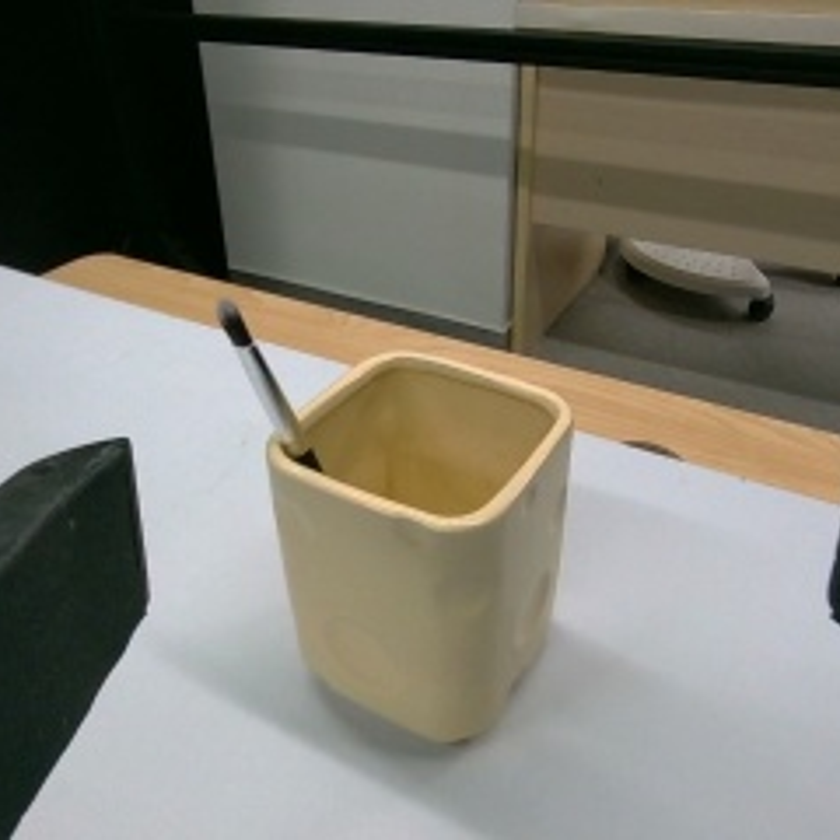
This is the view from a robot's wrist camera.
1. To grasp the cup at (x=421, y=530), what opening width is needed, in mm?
Just about 96 millimetres.
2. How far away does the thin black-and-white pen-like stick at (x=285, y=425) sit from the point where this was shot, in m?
I'd say 0.237 metres.
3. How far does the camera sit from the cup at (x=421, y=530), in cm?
Its depth is about 20.7 centimetres.
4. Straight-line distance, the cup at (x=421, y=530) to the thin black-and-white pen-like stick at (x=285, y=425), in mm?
roughly 59 millimetres
